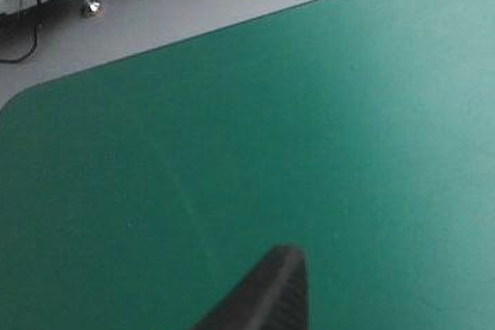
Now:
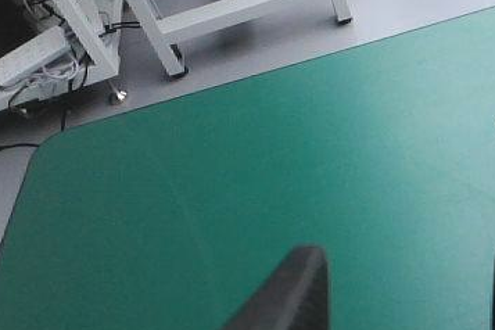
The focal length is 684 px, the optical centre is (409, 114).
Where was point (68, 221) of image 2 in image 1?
[47, 201]
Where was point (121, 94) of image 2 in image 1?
[94, 6]
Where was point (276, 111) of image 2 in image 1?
[276, 66]
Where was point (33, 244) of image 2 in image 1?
[9, 230]
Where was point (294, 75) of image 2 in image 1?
[293, 20]
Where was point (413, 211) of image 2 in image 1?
[446, 194]
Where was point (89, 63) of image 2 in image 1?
out of view
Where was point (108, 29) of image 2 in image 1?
out of view
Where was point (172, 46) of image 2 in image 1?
out of view
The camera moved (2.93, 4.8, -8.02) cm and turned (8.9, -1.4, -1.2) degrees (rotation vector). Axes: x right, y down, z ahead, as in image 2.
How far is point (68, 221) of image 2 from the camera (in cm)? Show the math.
In image 1: (47, 201)
Lens distortion: small
Without the rotation = (47, 201) rotated by (-8.9, 1.4, 1.2) degrees = (54, 302)
Disparity in y = 302 - 221 = 81 px
Pixels from centre = 302 - 114 = 188 px
Depth = (focal length * move down - pixels from centre * move ahead) / disparity = (684 * 4.8 - 188 * (-8.02)) / 81 = (3283.2 - (-1507.76)) / 81 = 4790.96 / 81 = 59.1 cm
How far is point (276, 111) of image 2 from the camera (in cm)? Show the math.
In image 1: (276, 66)
Lens distortion: small
Without the rotation = (276, 66) rotated by (-8.9, 1.4, 1.2) degrees = (293, 170)
Disparity in y = 170 - 111 = 59 px
Pixels from centre = 170 - 114 = 56 px
Depth = (focal length * move down - pixels from centre * move ahead) / disparity = (684 * 4.8 - 56 * (-8.02)) / 59 = (3283.2 - (-449.12)) / 59 = 3732.32 / 59 = 63.3 cm
